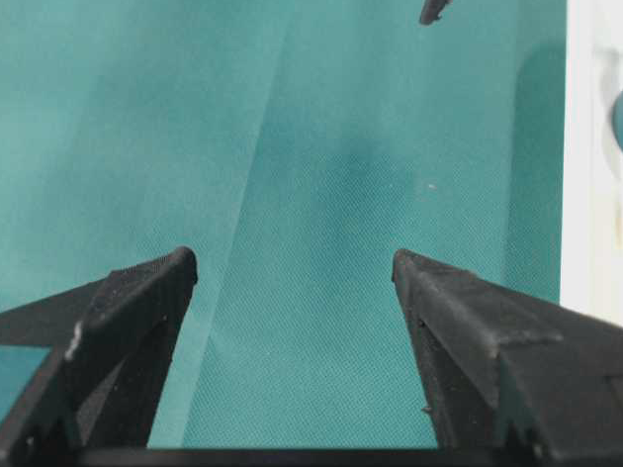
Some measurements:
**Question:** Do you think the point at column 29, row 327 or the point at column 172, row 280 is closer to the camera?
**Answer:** The point at column 29, row 327

